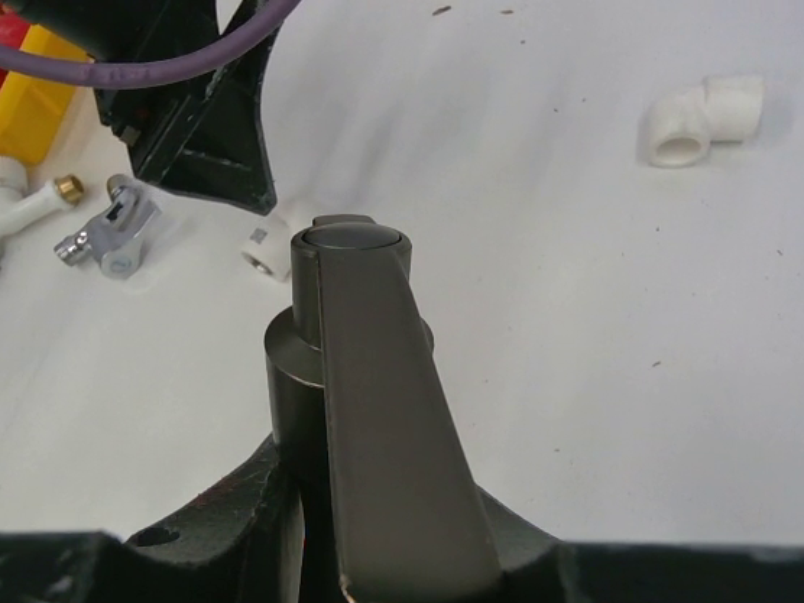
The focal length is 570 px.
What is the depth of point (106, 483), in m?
0.382
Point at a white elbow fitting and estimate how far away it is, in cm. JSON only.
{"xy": [722, 109], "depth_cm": 32.0}
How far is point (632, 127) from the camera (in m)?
0.368
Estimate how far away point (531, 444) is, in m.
0.317
